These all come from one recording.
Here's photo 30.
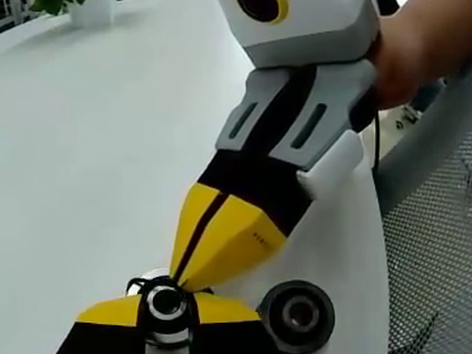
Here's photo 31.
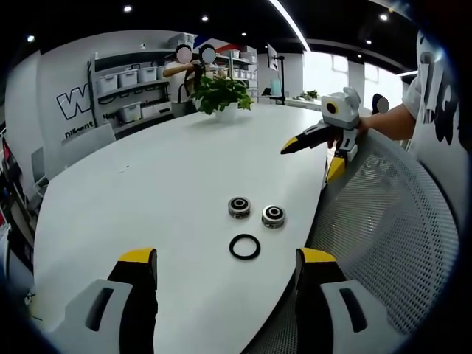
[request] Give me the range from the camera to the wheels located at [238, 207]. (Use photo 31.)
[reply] About 277 mm from the camera.
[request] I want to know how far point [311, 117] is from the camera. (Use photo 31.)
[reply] It's about 1103 mm away.
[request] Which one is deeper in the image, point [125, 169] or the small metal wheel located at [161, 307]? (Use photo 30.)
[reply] Point [125, 169] is deeper.
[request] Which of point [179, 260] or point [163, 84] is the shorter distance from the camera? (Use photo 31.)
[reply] Point [179, 260] is closest.
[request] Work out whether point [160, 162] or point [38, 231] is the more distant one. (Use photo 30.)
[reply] Probably point [160, 162].
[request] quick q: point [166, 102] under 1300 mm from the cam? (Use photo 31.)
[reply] no
